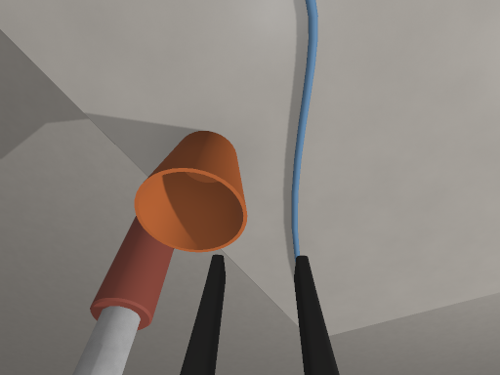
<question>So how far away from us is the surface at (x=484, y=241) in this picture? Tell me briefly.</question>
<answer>Looks like 0.341 m.</answer>
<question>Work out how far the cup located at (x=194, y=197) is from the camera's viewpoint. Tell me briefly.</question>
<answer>0.280 m or so.</answer>
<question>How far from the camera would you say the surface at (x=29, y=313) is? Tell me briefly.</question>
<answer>Around 2.241 m.</answer>
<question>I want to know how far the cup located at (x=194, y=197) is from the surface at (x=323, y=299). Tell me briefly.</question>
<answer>Around 0.263 m.</answer>
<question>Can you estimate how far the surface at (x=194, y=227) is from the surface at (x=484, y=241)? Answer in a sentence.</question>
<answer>They're about 0.336 m apart.</answer>
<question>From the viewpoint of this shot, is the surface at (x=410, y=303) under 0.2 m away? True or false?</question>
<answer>false</answer>
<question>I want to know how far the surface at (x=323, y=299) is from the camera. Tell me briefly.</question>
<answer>Approximately 0.422 m.</answer>
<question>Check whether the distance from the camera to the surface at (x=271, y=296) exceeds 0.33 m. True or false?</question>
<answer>true</answer>
